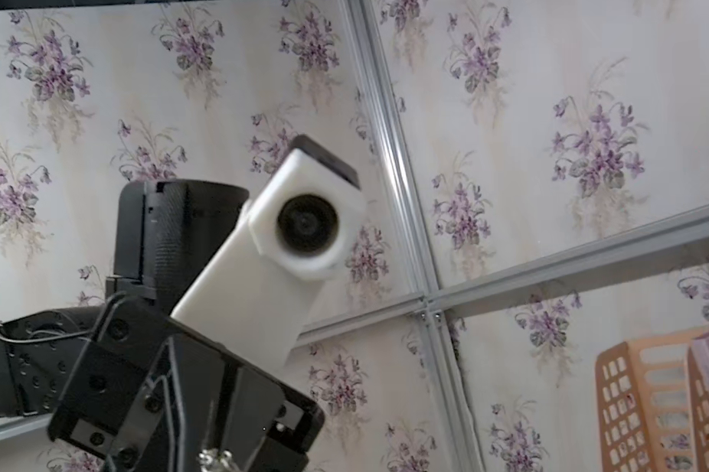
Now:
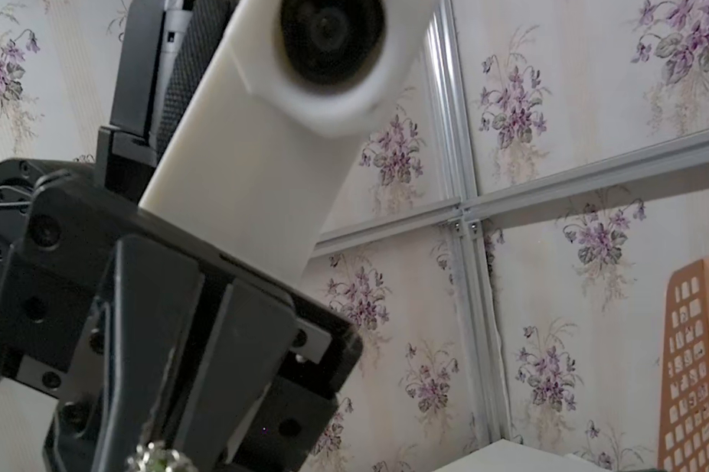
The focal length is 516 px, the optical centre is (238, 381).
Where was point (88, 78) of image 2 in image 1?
[92, 203]
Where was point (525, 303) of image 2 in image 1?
[490, 383]
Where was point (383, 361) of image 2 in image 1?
[364, 440]
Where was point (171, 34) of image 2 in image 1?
[150, 209]
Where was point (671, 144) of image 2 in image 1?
[589, 247]
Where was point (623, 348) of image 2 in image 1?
[579, 421]
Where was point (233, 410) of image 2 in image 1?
moved
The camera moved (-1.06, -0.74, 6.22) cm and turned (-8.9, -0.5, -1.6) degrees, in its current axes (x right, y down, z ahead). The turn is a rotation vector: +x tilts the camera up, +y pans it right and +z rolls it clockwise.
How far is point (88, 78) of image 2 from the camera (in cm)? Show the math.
In image 1: (92, 203)
Lens distortion: small, but non-square pixels can throw off triangulation
Depth ≈ 67.7 cm
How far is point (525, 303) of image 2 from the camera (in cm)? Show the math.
In image 1: (490, 383)
Lens distortion: small
Without the rotation = (490, 383) rotated by (8.9, 0.5, 1.6) degrees = (499, 309)
Disparity in x = 499 - 525 = -26 px
Pixels from centre = 499 - 238 = 261 px
Depth = (focal length * move right - pixels from centre * move ahead) / disparity = (516 * (-1.06) - 261 * 6.22) / (-26) = (-546.96 - 1623.42) / (-26) = -2170.38 / (-26) = 83.5 cm
